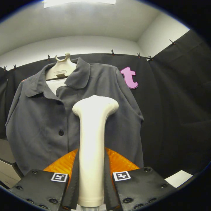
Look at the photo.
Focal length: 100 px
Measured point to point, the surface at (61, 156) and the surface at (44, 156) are six centimetres apart.
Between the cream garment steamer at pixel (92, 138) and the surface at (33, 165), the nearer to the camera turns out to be the cream garment steamer at pixel (92, 138).
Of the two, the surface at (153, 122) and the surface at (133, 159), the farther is the surface at (153, 122).
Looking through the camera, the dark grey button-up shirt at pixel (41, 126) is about twenty-three centimetres away.
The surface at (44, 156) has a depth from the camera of twenty-one centimetres.
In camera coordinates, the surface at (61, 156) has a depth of twenty-one centimetres.
